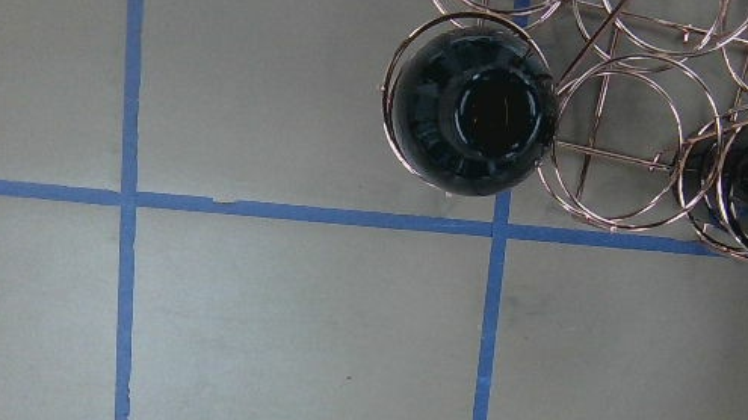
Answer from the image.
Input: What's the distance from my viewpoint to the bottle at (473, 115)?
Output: 20.0 centimetres
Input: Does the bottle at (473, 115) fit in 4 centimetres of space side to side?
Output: No
